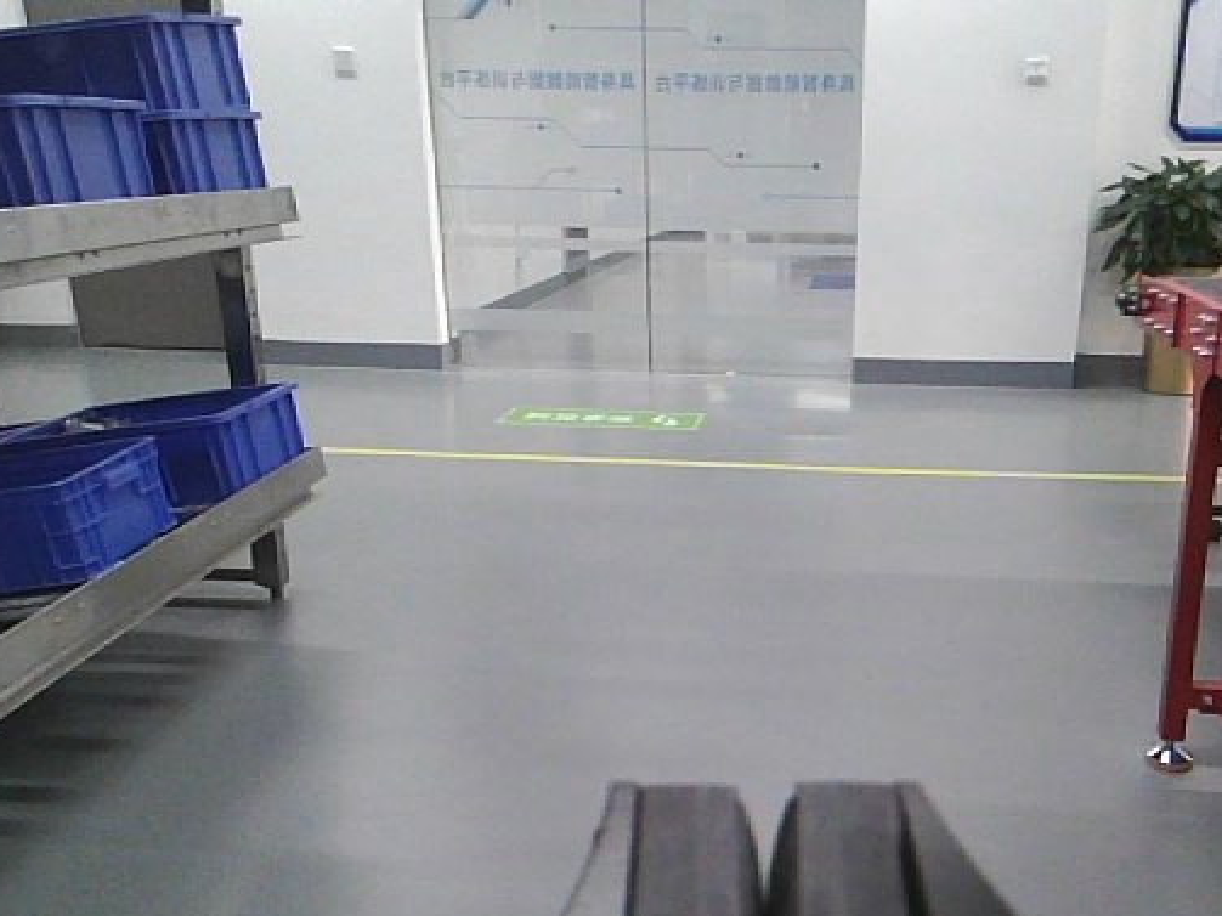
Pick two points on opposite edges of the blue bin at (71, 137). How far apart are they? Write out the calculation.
True span ≈ 14.6 cm
Edges: (71, 98), (71, 200)
Apparent span = 200 − 98 = 102 px
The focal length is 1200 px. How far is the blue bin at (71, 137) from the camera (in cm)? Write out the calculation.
Depth = focal length × true span / apparent span = 1200 × 14.6 / 102 = 171.8 cm
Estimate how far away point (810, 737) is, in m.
2.139
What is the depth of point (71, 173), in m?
1.758
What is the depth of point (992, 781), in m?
1.999
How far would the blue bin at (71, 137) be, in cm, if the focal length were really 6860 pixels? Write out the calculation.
Depth = focal length × true span / apparent span = 6860 × 14.6 / 102 = 981.9 cm
